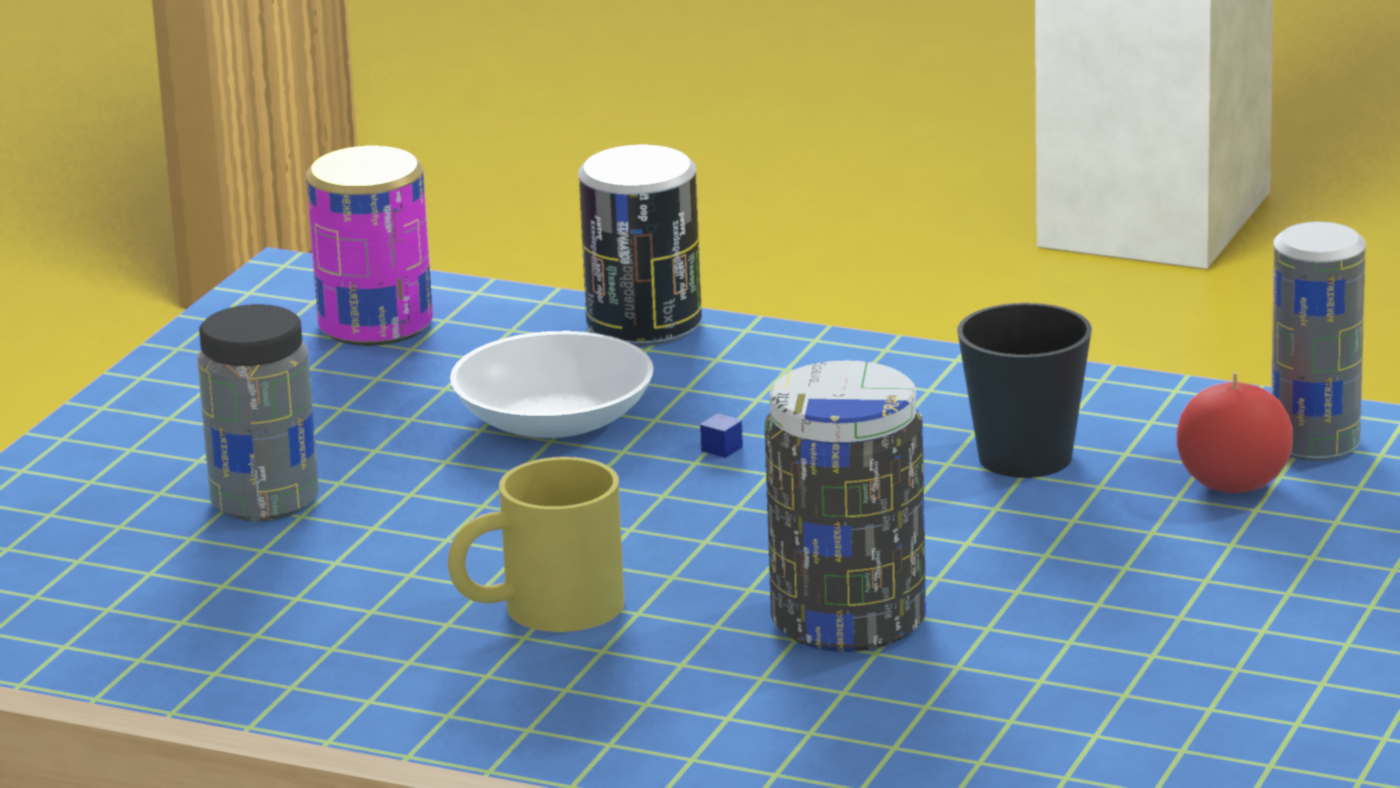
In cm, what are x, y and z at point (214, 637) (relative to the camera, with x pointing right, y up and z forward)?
(-27.0, -13.5, 251.6)

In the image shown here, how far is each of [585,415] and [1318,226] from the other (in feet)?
1.469

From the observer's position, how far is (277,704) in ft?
8.012

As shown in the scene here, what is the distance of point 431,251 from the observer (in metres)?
5.387

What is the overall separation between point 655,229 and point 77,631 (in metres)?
0.494

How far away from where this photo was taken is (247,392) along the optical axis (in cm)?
260.7

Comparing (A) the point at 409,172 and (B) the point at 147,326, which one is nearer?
(A) the point at 409,172

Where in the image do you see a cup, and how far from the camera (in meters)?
[1024, 385], 2.629 meters

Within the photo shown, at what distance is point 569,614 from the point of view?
2.503 m

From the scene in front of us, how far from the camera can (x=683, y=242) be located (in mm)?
2838

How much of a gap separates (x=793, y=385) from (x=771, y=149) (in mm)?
3208

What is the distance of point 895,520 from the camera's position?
96.18 inches

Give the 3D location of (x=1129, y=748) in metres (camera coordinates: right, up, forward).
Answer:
(0.224, -0.185, 2.363)

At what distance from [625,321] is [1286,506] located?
46.4 centimetres

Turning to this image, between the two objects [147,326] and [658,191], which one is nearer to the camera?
[658,191]

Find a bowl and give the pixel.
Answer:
(552, 382)

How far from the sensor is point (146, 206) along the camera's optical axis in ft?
18.213

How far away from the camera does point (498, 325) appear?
2.897m
